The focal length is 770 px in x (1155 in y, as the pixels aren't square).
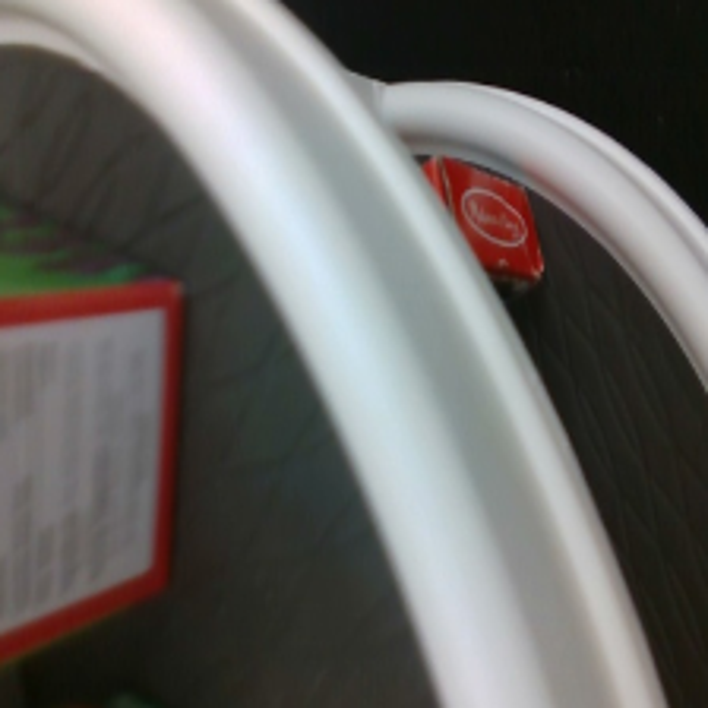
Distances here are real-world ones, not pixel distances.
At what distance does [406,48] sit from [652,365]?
0.12 m

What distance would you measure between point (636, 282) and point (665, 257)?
0.040 feet

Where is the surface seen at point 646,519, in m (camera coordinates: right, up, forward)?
(0.088, -0.034, 0.244)

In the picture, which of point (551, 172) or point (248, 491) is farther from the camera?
point (551, 172)

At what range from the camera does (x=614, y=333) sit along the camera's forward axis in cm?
24.7

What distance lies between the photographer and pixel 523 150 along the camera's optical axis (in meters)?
0.24

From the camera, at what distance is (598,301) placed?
24.9 cm

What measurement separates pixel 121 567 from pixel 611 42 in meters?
0.20

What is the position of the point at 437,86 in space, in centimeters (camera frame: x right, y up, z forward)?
(2.4, 6.0, 25.9)

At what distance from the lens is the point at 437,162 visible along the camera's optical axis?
0.26 meters

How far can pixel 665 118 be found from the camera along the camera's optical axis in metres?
0.25

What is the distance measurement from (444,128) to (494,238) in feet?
0.10

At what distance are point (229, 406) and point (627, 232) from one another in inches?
5.87

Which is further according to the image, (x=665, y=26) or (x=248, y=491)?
(x=665, y=26)

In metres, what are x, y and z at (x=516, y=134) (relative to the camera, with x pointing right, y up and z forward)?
(0.047, 0.046, 0.242)

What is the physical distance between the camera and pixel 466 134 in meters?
0.25

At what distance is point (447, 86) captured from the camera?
257 mm

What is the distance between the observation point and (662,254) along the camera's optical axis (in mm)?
228

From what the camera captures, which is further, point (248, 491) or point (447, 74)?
point (447, 74)

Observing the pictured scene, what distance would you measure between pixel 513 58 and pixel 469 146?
0.04 m

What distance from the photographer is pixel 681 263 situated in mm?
225
